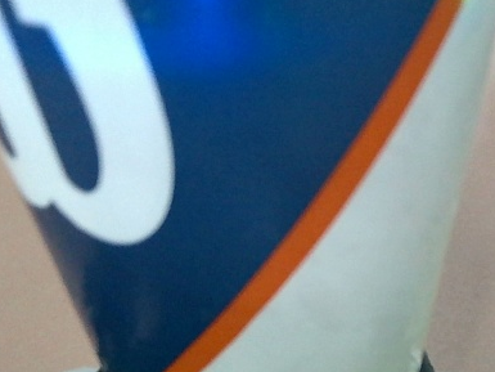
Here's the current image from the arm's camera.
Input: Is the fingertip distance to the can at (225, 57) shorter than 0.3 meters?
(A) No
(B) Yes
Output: (B)
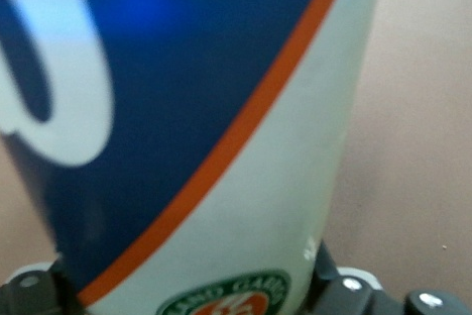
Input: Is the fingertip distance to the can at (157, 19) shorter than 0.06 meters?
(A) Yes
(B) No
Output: (B)
